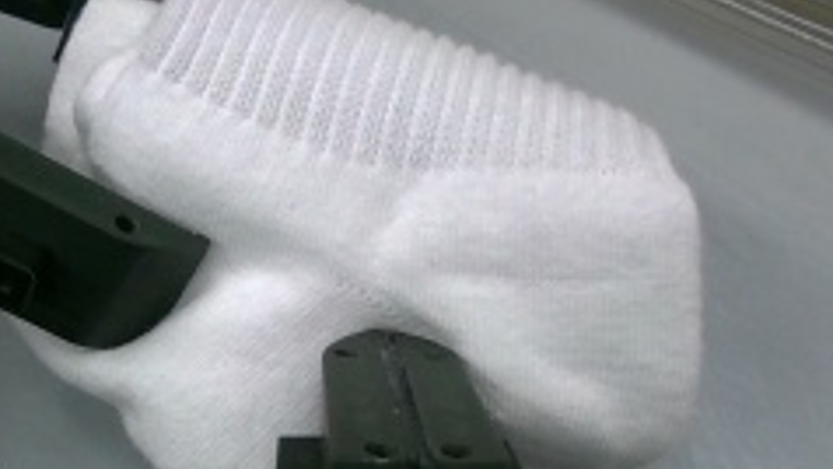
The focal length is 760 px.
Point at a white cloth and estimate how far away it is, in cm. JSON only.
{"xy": [425, 197], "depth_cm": 8.6}
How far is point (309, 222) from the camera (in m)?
0.09
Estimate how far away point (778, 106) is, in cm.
14.0
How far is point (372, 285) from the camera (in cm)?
9.0
